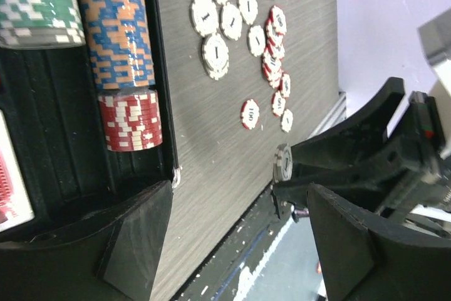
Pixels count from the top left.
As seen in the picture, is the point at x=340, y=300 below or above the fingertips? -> In the picture, the point at x=340, y=300 is below the fingertips.
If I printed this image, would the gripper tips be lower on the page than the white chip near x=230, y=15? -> Yes.
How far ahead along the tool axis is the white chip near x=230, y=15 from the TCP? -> Close to 23.2 centimeters.
